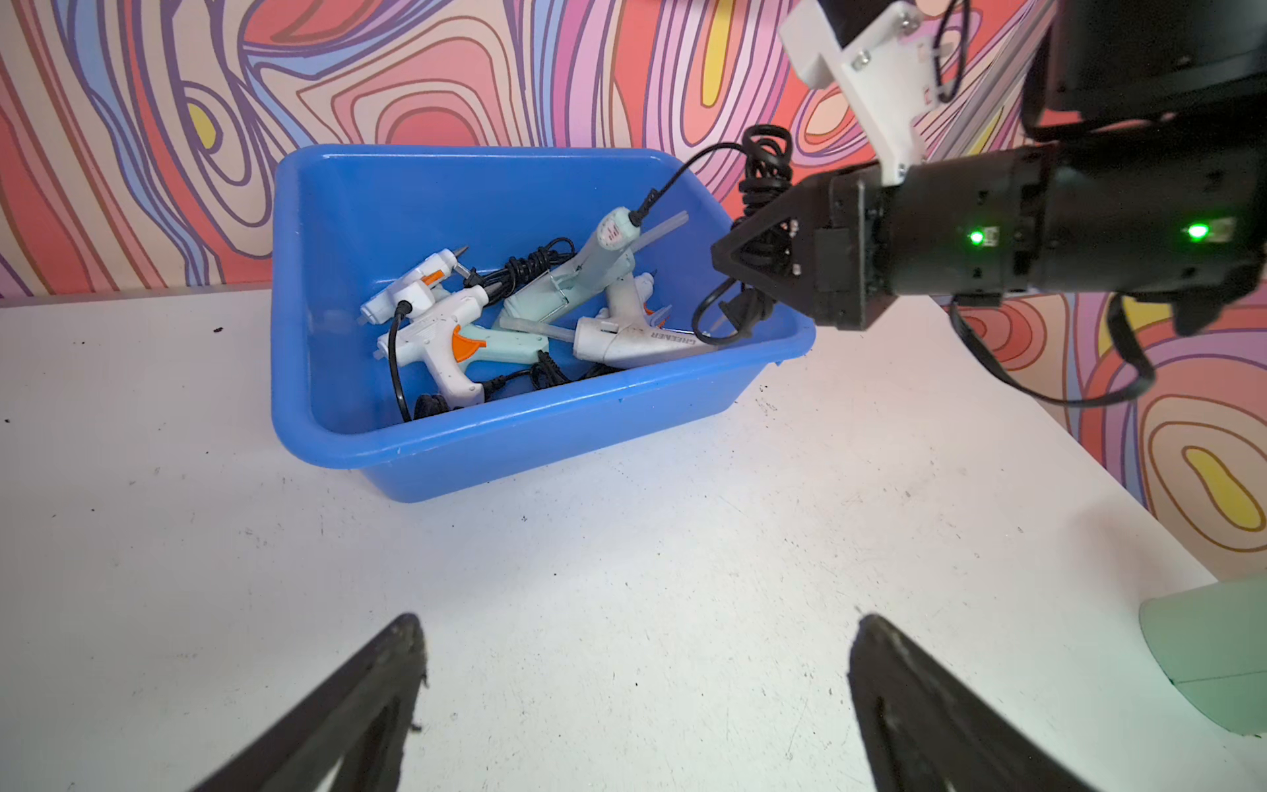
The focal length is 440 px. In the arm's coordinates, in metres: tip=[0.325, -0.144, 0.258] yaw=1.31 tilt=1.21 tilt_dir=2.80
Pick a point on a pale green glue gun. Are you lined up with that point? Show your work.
Pale green glue gun: at (606, 250)
Going straight down, the gripper lands at: (553, 753)
Offset right in the picture ≈ 0.000 m
Offset up in the picture ≈ 0.350 m
Picture right, in the arm's axes = (cos(yaw), sin(yaw)) = (cos(1.31), sin(1.31)) = (0.258, 0.966)
Picture up, in the arm's axes = (-sin(yaw), cos(yaw)) = (-0.966, 0.258)
Move = offset right × picture right + offset up × picture up = 0.000 × (0.258, 0.966) + 0.350 × (-0.966, 0.258) = (-0.338, 0.090) m
Target = tip + move = (0.325, -0.144) + (-0.338, 0.090) = (-0.013, -0.054) m
Distance to move = √((-0.338)² + 0.090²) = 0.350 m
Lined up (within 0.02 m)? 0.350 ≥ 0.02, so no
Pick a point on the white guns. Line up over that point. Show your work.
White guns: at (438, 336)
Going straight down, the gripper lands at: (553, 753)
Offset right in the picture ≈ -0.136 m
Offset up in the picture ≈ 0.266 m
Picture right, in the arm's axes = (cos(yaw), sin(yaw)) = (cos(1.31), sin(1.31)) = (0.258, 0.966)
Picture up, in the arm's axes = (-sin(yaw), cos(yaw)) = (-0.966, 0.258)
Move = offset right × picture right + offset up × picture up = -0.136 × (0.258, 0.966) + 0.266 × (-0.966, 0.258) = (-0.292, -0.063) m
Target = tip + move = (0.325, -0.144) + (-0.292, -0.063) = (0.033, -0.207) m
Distance to move = √((-0.292)² + (-0.063)²) = 0.299 m
Lined up to begin with (within 0.02 m)? 0.299 ≥ 0.02, so no
